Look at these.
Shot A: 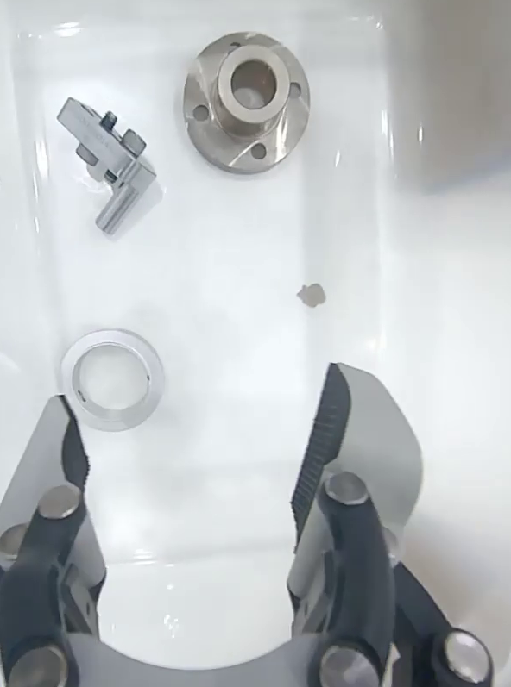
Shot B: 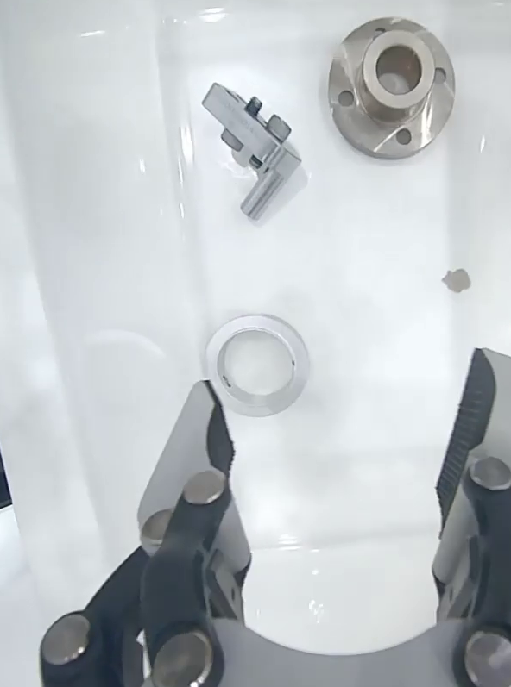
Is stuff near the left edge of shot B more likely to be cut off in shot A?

Yes

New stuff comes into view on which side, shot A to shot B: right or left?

Left

